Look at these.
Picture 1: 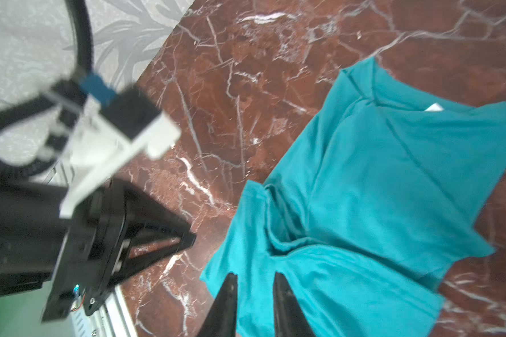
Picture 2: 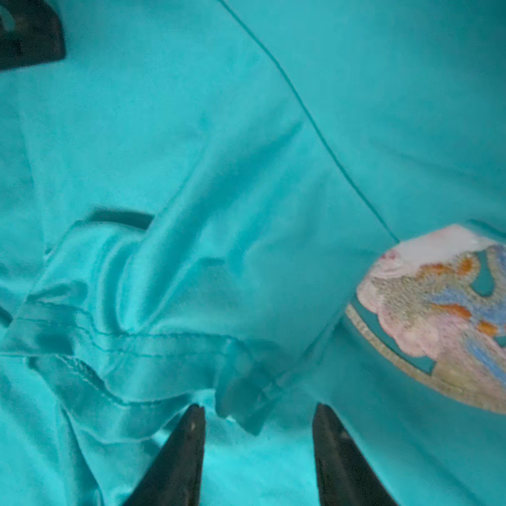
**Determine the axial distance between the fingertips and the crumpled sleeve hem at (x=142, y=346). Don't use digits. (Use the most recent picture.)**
Two centimetres

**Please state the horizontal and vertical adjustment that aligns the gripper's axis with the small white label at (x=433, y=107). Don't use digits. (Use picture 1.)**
Right: twenty-one centimetres, then up: five centimetres

